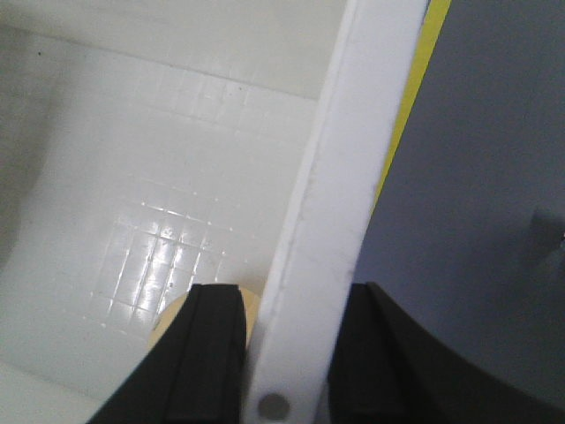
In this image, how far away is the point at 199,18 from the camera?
0.257m

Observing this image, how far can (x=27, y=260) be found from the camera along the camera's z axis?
355 mm

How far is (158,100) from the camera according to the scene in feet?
1.134

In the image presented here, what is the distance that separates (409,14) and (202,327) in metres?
0.077

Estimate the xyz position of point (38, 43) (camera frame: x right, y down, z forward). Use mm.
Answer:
(-203, -128, 367)

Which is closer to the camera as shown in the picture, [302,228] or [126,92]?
[302,228]

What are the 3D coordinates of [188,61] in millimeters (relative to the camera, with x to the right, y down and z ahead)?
(-68, -100, 320)

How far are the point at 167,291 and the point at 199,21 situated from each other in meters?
0.194

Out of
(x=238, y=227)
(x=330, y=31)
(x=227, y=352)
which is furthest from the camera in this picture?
(x=238, y=227)

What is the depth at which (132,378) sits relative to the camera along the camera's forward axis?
7.5cm

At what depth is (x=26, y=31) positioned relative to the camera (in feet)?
1.205

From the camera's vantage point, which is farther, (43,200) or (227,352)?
(43,200)

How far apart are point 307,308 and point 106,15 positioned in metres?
0.275

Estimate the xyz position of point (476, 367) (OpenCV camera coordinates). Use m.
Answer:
(0.036, 0.032, 0.083)

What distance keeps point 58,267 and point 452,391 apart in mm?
343

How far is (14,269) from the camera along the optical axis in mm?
356

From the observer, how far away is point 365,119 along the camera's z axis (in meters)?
0.087

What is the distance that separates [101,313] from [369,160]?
311 millimetres

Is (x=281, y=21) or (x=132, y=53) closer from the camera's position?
(x=281, y=21)

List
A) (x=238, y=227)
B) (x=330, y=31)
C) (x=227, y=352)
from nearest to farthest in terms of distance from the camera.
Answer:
(x=227, y=352) < (x=330, y=31) < (x=238, y=227)

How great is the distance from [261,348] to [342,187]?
33 millimetres

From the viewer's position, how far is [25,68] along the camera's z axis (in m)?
0.369

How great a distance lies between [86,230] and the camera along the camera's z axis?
0.347 meters
